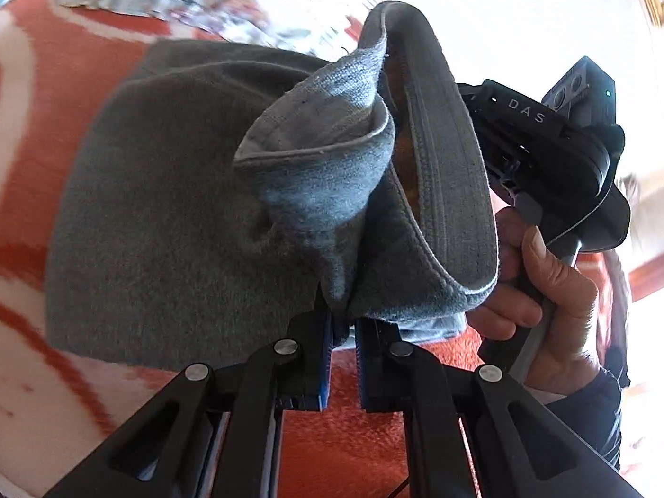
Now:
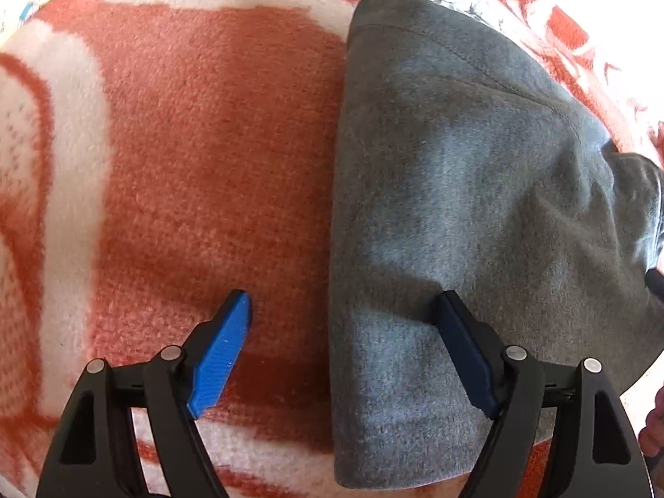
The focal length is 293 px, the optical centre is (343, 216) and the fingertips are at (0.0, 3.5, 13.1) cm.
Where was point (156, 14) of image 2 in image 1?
[77, 33]
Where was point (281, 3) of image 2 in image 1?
[152, 39]
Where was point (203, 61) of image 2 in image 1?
[94, 76]
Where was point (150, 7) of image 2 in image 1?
[75, 26]
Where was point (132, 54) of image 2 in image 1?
[55, 61]
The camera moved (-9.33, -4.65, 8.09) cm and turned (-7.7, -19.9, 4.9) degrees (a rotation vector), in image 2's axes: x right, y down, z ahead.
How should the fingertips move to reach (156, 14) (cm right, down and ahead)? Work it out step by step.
Match in image 1: (77, 33)
Lens distortion: too large to triangulate
Depth ≈ 15.0 cm
Right of the camera ≈ -14.5 cm
Down from the camera ≈ -15.6 cm
Offset = (right, down, depth) − fingertips = (-14.5, -15.6, 15.0) − (0.0, 3.5, 13.1) = (-14.5, -19.1, 1.9) cm
Between the fingers? no
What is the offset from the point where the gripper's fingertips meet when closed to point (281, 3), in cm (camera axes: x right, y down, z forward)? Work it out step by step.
Match in image 1: (152, 39)
Lens distortion: too large to triangulate
Depth ≈ 17.8 cm
Right of the camera ≈ -4.8 cm
Down from the camera ≈ -16.5 cm
Offset = (right, down, depth) − fingertips = (-4.8, -16.5, 17.8) − (0.0, 3.5, 13.1) = (-4.8, -20.0, 4.7) cm
Between the fingers? no
